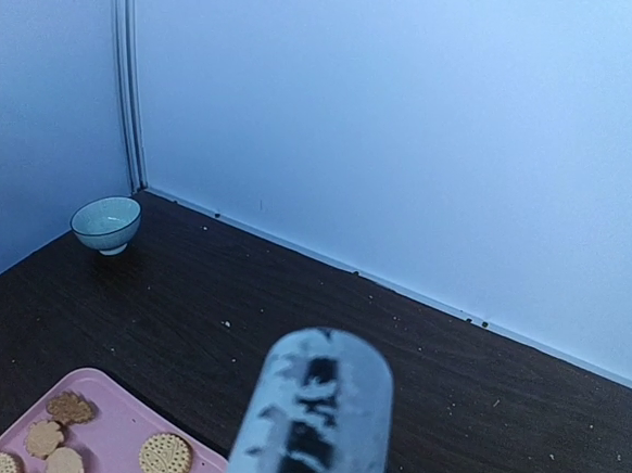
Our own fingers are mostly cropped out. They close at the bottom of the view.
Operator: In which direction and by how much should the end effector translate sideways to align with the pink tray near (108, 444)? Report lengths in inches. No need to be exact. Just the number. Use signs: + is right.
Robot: -7
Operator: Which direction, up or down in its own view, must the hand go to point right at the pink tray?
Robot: down
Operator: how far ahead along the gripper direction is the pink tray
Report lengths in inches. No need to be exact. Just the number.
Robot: 5
